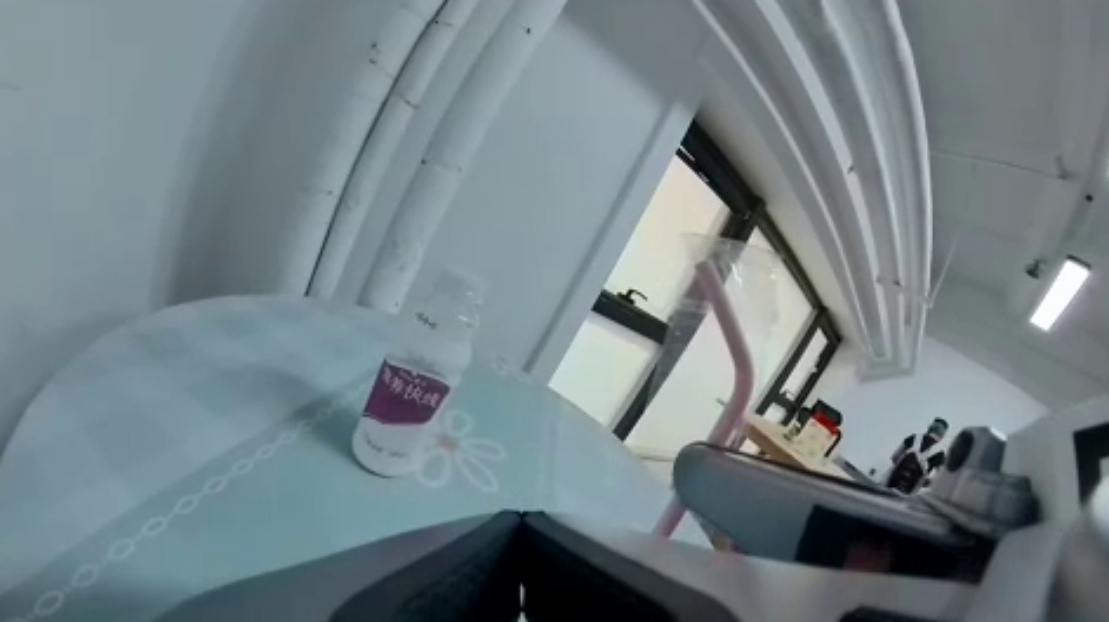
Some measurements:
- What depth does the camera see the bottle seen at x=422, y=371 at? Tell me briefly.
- The bottle seen at x=422, y=371 has a depth from the camera of 269 mm.
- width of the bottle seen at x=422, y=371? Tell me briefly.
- The real width of the bottle seen at x=422, y=371 is roughly 58 mm.
